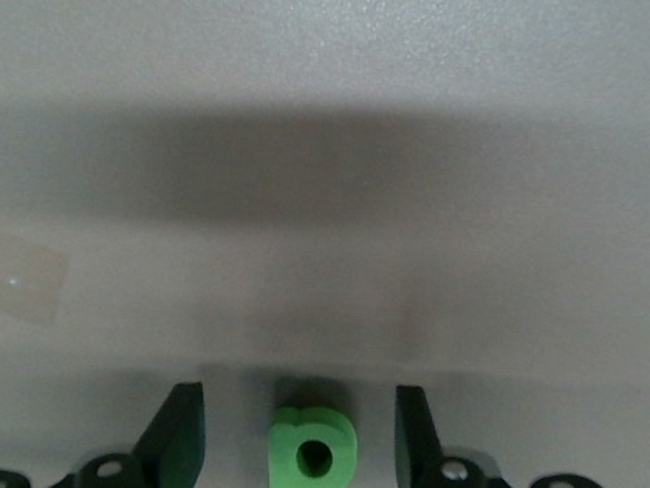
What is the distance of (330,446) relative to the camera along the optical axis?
169mm

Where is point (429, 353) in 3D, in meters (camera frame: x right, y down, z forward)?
(0.029, 0.030, 0.168)

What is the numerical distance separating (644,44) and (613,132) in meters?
0.023

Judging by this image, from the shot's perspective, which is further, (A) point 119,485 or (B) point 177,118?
(B) point 177,118

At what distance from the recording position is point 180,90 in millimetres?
151

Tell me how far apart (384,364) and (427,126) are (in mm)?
67

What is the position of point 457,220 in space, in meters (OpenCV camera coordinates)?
(0.035, -0.006, 0.156)

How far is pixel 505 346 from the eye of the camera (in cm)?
16.6

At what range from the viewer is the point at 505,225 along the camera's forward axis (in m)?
0.156

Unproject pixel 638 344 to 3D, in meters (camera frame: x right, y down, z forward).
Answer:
(0.086, 0.028, 0.163)

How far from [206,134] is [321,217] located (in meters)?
0.037

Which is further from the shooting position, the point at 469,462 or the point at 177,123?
the point at 177,123

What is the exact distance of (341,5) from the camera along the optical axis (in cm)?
14.3

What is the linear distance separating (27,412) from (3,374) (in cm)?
1.3

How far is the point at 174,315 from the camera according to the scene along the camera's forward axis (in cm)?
16.8

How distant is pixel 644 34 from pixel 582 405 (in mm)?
101

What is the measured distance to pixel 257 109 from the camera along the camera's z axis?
151mm

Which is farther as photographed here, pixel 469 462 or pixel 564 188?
pixel 564 188

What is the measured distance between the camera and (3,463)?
185 millimetres

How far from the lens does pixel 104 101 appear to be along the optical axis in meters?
0.153

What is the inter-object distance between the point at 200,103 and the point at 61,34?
0.127ft
